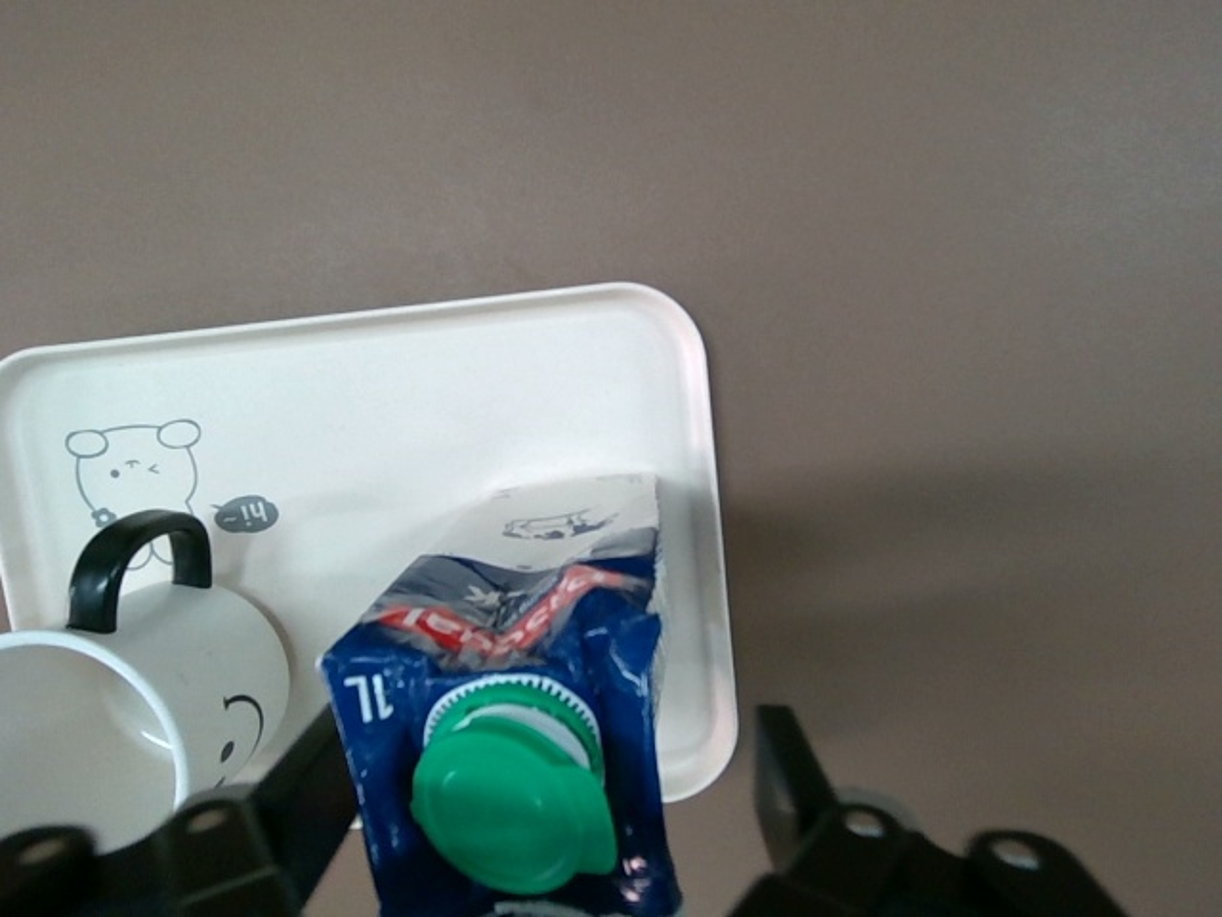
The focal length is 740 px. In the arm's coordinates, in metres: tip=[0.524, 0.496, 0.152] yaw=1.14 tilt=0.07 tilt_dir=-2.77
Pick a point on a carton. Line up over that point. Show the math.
Carton: pixel (516, 726)
Going straight down, the gripper lands at: (567, 730)
Error right in the image ~ -0.002 m
Error up in the image ~ 0.022 m
Image right, in the arm's axes = (cos(yaw), sin(yaw)) = (cos(1.14), sin(1.14)) = (0.418, 0.909)
Image up, in the arm's axes = (-sin(yaw), cos(yaw)) = (-0.909, 0.418)
Move = error right * image right + error up * image up = -0.002 * (0.418, 0.909) + 0.022 * (-0.909, 0.418) = (-0.021, 0.007) m
New position = tip + move = (0.524, 0.496) + (-0.021, 0.007) = (0.503, 0.503) m
Distance to move = sqrt((-0.021)**2 + 0.007**2) = 0.022 m
Lined up before moving (within 0.02 m)? 0.022 >= 0.02, so no
